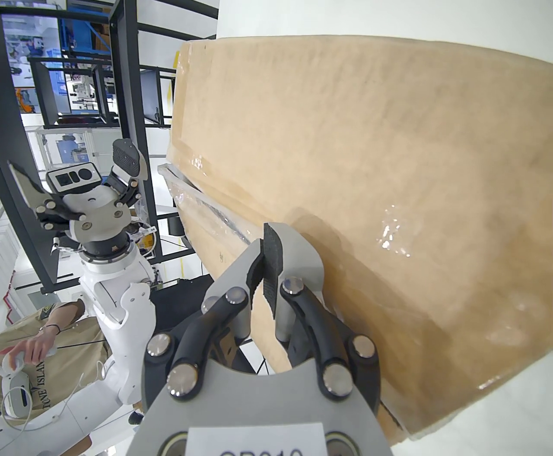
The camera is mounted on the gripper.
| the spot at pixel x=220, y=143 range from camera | 179 mm |
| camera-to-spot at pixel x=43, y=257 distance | 550 mm |
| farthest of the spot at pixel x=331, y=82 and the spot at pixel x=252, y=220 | the spot at pixel x=252, y=220 |
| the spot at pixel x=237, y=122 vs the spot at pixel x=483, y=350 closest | the spot at pixel x=483, y=350 |
